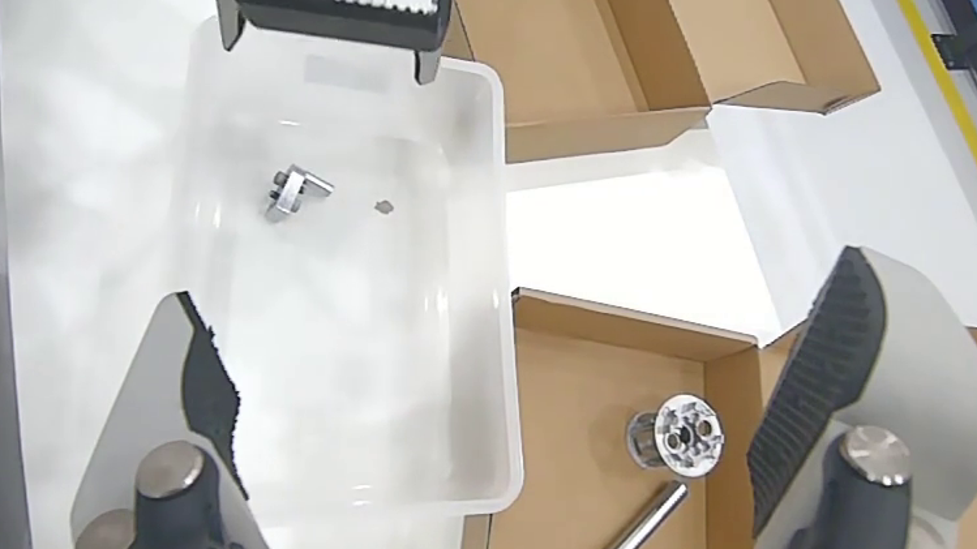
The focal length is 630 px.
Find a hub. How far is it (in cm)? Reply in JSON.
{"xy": [678, 441], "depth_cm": 44.6}
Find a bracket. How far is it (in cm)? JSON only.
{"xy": [298, 191], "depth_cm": 44.8}
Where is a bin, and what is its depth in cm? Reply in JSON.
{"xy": [491, 154], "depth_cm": 43.3}
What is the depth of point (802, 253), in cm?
141.3
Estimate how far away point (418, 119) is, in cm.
49.2
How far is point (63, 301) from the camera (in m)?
0.378
